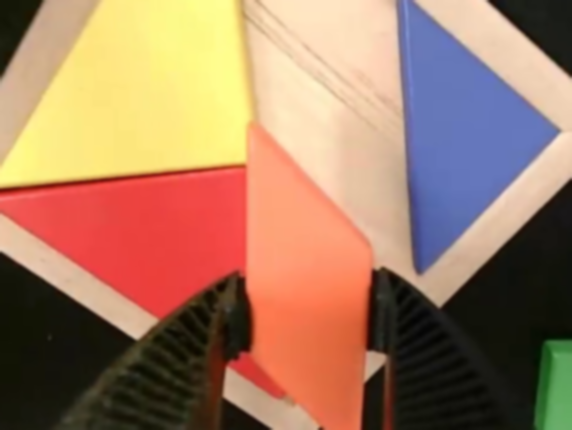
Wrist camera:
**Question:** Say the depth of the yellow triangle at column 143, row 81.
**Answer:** approximately 12.9 cm

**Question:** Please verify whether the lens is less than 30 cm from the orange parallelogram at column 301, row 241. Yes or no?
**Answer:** yes

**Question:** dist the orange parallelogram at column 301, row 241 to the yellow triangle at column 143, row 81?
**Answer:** approximately 5.1 cm

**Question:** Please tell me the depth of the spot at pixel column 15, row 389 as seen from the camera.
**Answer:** approximately 16.7 cm

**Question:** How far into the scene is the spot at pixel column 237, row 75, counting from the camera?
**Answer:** approximately 12.6 cm

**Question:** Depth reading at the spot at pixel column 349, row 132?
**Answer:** approximately 13.3 cm

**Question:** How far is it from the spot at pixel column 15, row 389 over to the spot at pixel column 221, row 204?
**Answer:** approximately 8.8 cm

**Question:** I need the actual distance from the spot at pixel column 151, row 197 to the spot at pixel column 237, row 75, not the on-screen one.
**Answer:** approximately 3.7 cm

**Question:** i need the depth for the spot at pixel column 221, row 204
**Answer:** approximately 13.7 cm

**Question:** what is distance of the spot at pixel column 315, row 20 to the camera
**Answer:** approximately 12.6 cm

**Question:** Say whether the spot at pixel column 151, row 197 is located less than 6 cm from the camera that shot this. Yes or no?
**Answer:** no

